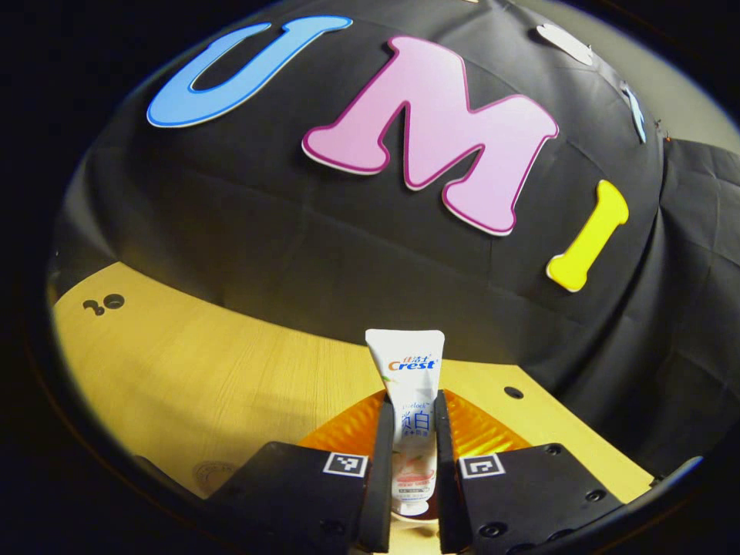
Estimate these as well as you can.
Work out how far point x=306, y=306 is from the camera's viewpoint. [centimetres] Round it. 42 centimetres, roughly.
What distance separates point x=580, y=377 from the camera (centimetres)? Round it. 53 centimetres.
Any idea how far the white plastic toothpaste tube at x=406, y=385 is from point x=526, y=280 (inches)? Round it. Approximately 17 inches.
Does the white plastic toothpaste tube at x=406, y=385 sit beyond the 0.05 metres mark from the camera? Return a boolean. true
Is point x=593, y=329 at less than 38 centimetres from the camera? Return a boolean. false
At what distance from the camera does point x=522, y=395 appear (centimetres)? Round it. The camera is 43 centimetres from point x=522, y=395.
